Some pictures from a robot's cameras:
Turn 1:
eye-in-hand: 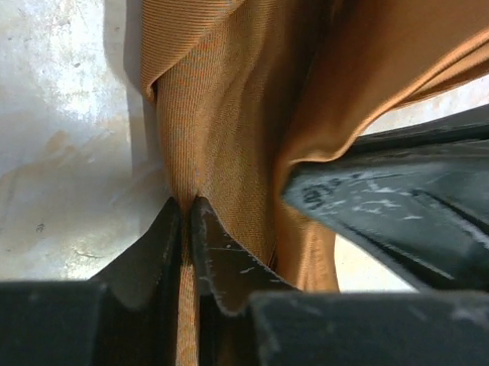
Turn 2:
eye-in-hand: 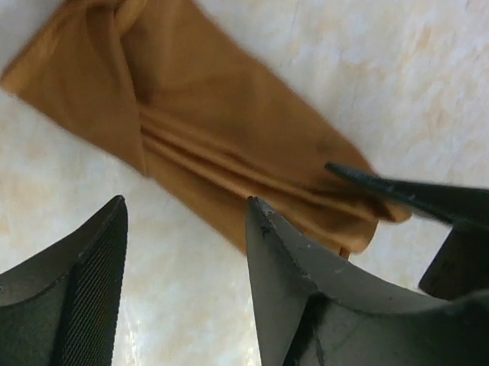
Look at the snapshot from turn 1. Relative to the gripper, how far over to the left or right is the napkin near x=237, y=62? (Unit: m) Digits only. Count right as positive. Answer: +0.015
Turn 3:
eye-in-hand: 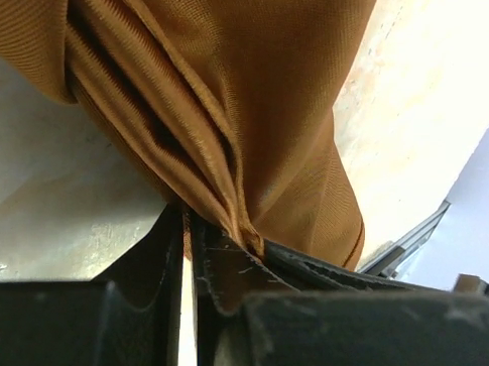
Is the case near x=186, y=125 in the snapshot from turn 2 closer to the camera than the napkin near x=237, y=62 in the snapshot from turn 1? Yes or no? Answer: no
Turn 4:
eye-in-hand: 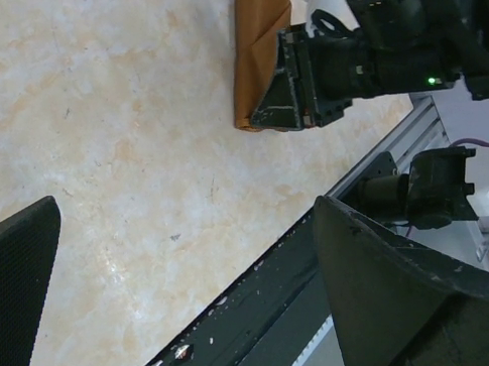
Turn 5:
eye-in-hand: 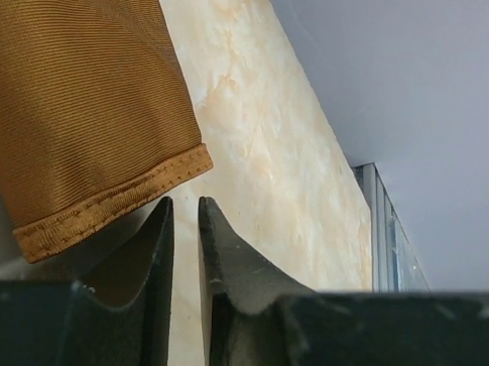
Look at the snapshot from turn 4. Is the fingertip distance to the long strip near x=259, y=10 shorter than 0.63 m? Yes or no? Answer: yes
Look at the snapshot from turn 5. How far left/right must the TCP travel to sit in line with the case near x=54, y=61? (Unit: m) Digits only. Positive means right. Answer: -0.031
